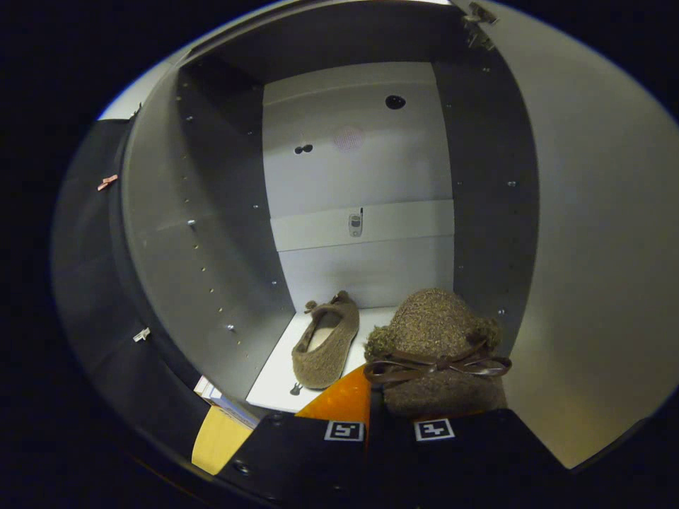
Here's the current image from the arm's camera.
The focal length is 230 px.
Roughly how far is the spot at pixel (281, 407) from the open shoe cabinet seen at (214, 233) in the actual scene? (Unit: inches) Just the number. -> 10.7
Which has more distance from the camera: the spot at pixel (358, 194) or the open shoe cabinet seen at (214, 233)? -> spot at pixel (358, 194)
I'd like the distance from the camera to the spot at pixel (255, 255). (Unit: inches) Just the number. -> 15.2
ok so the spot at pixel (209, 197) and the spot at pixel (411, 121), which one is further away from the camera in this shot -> spot at pixel (411, 121)
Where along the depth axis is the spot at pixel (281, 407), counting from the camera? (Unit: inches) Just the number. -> 9.2
